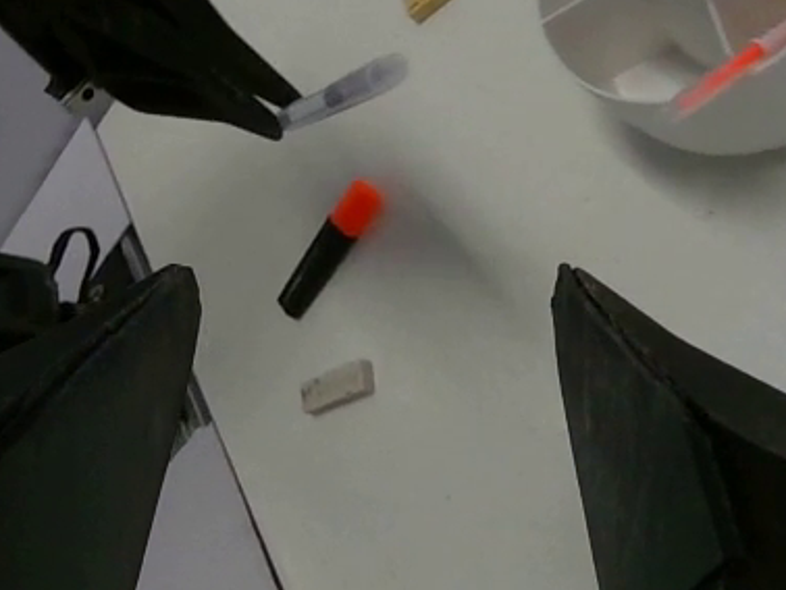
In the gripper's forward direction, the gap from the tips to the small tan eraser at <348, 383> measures 5.8 in.
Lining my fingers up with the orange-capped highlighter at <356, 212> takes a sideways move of 1.2 in to the left.
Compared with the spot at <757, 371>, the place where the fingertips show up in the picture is higher.
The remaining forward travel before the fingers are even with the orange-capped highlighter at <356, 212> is 9.9 in.
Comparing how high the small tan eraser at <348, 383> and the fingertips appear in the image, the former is lower.
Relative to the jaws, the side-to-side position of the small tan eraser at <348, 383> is 1.3 in to the left.
